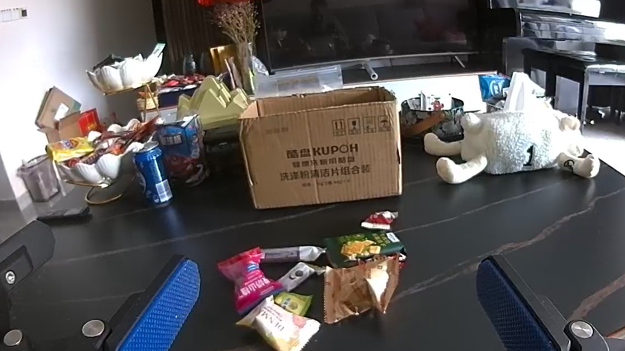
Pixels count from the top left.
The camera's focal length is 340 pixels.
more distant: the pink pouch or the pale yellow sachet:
The pink pouch.
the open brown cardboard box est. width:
23 centimeters.
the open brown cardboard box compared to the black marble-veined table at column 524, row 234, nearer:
The black marble-veined table.
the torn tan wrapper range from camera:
31 centimeters.
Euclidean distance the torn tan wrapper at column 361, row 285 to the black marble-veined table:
24 centimeters.
